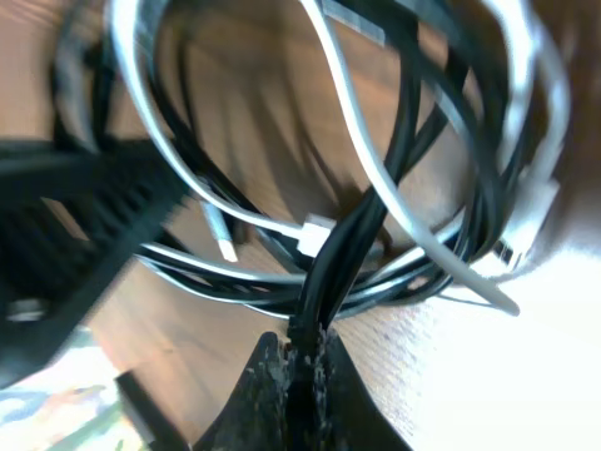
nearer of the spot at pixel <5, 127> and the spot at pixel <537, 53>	The spot at pixel <537, 53>.
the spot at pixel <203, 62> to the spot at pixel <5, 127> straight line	563 millimetres.
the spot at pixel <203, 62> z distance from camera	175 millimetres.
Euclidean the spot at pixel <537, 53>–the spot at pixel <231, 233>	142 millimetres.
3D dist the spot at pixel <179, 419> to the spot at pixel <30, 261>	347 millimetres.
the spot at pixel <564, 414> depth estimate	109 millimetres.
